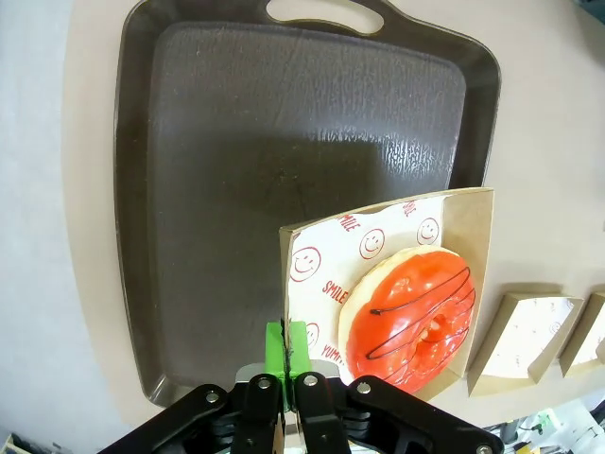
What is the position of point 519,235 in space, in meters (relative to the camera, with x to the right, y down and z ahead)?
(0.234, 0.002, 0.308)

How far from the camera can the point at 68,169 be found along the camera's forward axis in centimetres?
24.9

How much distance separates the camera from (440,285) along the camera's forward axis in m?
0.164

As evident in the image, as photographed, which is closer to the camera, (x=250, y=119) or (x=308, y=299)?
(x=308, y=299)

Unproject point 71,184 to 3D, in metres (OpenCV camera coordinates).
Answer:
(-0.198, -0.043, 0.255)

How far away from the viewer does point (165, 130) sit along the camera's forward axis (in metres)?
0.244

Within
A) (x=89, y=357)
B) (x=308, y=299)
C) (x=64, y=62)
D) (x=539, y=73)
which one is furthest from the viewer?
(x=89, y=357)

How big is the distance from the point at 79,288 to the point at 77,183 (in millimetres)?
110

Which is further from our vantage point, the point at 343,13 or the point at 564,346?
the point at 564,346

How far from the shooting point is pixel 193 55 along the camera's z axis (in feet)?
0.736

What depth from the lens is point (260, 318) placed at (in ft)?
1.028

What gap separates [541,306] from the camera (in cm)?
34.9

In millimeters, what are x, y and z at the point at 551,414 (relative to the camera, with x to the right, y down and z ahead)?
(677, 480, 634)

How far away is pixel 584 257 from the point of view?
0.331 meters

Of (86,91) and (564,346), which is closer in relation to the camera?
(86,91)

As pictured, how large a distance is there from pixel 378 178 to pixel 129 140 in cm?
19.9

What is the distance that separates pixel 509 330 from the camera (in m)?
0.355

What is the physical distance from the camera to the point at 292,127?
25.2 centimetres

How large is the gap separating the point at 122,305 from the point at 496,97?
1.256 ft

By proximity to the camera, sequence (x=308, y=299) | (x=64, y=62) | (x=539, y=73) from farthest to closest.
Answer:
1. (x=539, y=73)
2. (x=64, y=62)
3. (x=308, y=299)

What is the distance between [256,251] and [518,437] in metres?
0.930

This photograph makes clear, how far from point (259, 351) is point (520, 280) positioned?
0.299 metres

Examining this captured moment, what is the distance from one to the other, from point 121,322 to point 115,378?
91 millimetres
